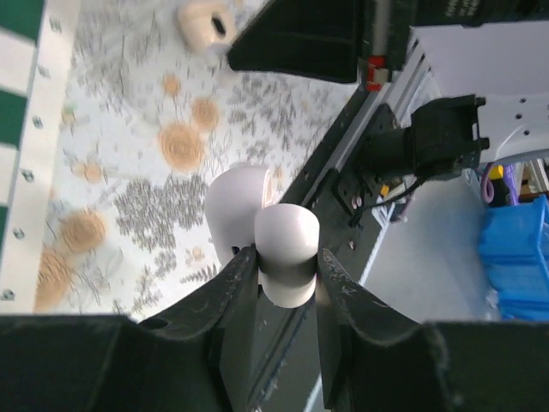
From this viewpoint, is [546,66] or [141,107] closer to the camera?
[141,107]

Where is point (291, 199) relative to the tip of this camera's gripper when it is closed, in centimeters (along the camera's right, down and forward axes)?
(1.4, -2.7, 25.7)

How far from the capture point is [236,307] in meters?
0.087

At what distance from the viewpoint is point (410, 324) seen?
7.4 cm

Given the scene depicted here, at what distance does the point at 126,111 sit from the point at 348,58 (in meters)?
0.180

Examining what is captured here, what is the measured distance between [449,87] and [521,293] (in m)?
0.446

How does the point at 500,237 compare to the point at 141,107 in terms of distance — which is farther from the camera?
the point at 500,237

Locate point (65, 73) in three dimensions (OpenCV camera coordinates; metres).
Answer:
(-0.148, -0.094, 0.267)

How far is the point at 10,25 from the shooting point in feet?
0.815

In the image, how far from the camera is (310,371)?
384mm

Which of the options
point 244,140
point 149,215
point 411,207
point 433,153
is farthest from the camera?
point 411,207

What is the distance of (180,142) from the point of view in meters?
0.322

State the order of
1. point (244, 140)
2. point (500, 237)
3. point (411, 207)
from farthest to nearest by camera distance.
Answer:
point (500, 237), point (411, 207), point (244, 140)

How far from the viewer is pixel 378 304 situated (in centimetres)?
8.8

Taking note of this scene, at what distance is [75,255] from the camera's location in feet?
0.842

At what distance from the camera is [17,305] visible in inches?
9.10

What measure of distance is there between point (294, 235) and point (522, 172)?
3.975 feet

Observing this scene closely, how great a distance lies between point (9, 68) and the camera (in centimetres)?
24.4

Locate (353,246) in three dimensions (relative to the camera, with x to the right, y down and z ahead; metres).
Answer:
(0.099, 0.050, 0.453)

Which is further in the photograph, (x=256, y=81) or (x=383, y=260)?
(x=383, y=260)

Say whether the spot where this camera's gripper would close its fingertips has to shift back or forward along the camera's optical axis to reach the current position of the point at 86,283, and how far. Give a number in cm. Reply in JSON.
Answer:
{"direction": "forward", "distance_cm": 11.0}

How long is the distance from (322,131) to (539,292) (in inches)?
23.42

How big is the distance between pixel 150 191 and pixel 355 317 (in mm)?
251

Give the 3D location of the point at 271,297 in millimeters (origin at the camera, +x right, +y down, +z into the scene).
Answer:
(-1, 37, 147)

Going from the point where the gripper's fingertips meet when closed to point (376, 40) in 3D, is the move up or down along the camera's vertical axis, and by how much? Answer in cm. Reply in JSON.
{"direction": "up", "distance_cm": 10.2}

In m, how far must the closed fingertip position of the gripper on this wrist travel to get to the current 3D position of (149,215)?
0.179

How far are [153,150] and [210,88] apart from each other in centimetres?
8.8
